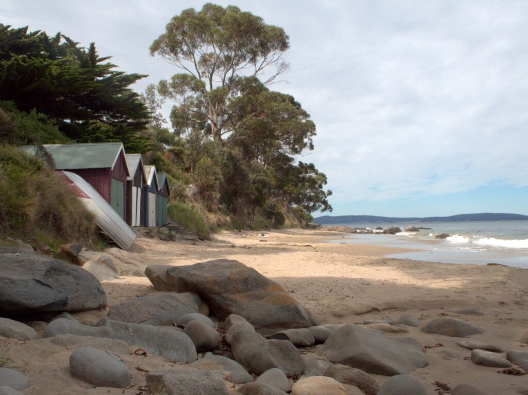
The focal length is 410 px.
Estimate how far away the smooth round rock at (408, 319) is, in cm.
606.6
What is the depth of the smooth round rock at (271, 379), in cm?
358.4
